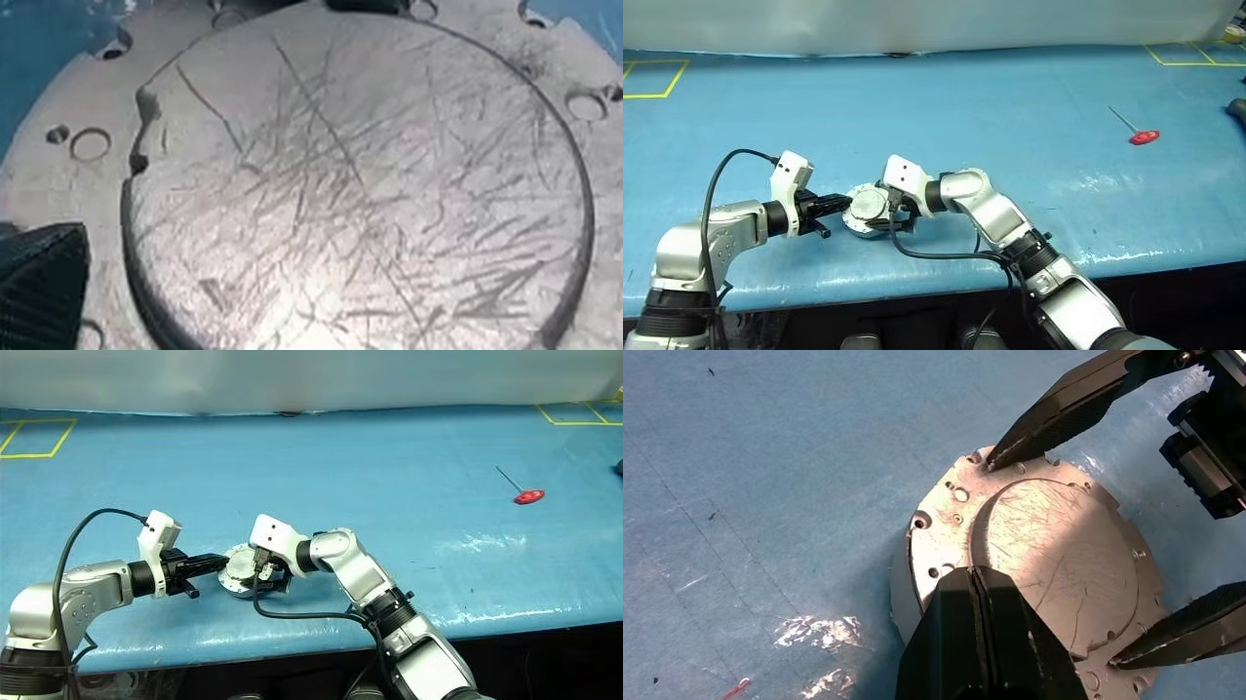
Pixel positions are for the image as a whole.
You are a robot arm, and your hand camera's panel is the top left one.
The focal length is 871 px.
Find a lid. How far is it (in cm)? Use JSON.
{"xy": [359, 204], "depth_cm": 10.1}
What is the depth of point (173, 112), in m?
0.11
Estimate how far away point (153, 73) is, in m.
0.12
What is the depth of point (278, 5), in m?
0.12
